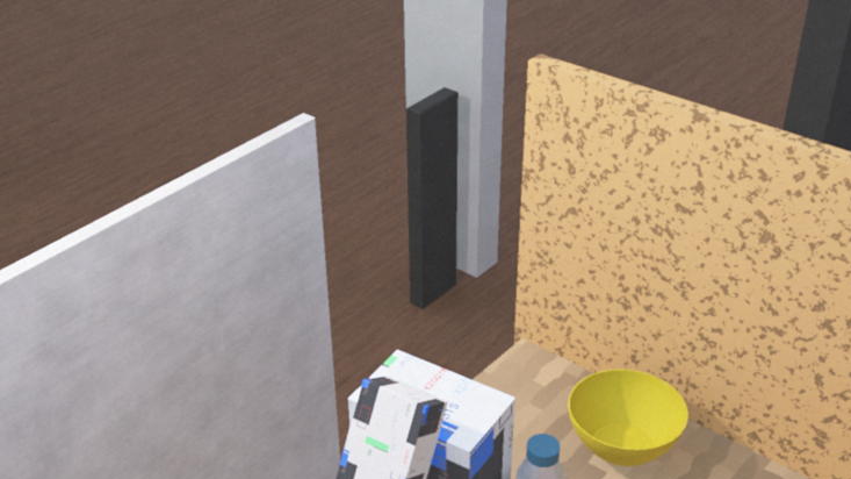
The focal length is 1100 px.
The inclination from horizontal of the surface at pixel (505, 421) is 90°.
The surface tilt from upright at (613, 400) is 33°.
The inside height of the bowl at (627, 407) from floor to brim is 5 centimeters.
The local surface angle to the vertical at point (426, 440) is 0°.
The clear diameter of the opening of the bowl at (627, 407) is 12 centimeters.
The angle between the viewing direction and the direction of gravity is 56°.
